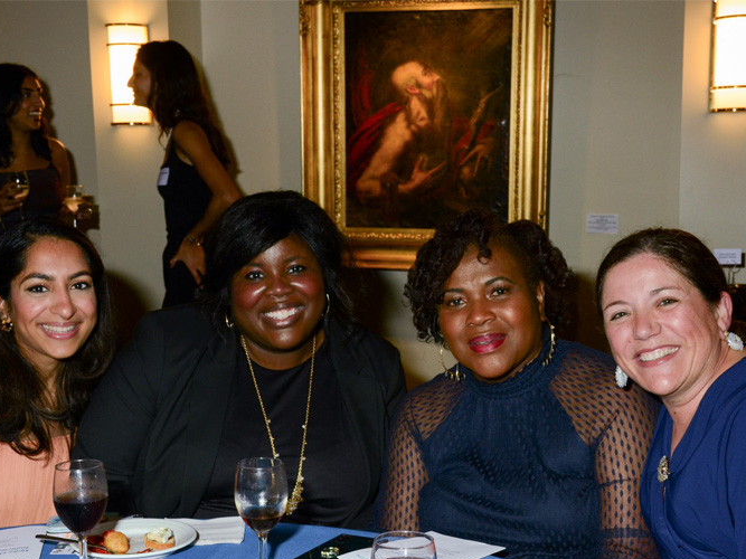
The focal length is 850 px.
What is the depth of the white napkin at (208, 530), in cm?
176.3
